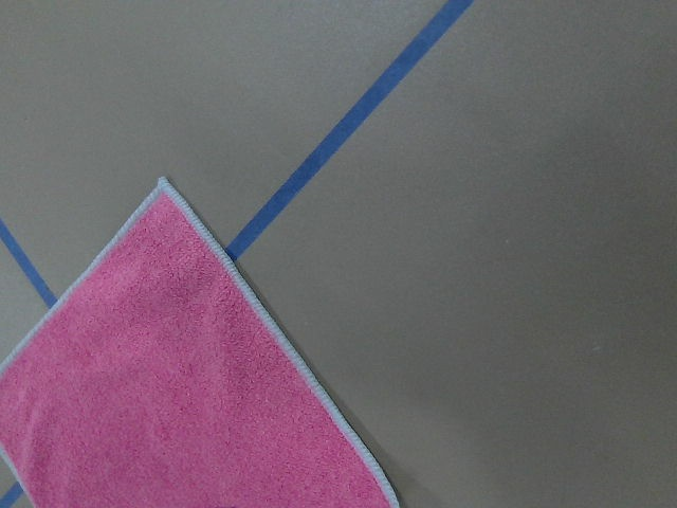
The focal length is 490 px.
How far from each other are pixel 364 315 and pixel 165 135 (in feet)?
0.56

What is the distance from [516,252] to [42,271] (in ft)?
1.06

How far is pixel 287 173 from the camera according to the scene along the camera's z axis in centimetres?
28.2

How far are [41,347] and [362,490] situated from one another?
0.25 m

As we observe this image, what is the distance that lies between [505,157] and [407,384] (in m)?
0.13

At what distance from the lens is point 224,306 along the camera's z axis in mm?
297

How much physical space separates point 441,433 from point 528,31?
0.681 feet

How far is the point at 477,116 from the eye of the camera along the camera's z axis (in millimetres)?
246

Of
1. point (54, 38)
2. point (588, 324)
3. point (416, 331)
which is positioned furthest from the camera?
point (54, 38)

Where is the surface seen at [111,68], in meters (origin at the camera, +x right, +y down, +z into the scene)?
(-0.151, -0.123, 0.324)

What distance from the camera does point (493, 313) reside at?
0.808 ft

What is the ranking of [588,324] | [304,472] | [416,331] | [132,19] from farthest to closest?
[132,19]
[304,472]
[416,331]
[588,324]

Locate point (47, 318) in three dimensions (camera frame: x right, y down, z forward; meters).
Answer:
(-0.211, 0.048, 0.352)

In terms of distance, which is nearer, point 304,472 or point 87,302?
point 304,472

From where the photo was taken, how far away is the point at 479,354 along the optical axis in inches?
9.81

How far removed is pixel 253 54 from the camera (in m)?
0.29

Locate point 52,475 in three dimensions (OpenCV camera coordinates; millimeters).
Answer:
(-207, 162, 351)

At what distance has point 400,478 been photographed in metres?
0.27

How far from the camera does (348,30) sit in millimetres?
268

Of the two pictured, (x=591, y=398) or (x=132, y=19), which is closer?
(x=591, y=398)

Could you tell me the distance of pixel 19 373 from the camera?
0.36 meters

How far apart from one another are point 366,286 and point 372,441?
8.6 cm

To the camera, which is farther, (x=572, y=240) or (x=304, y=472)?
(x=304, y=472)
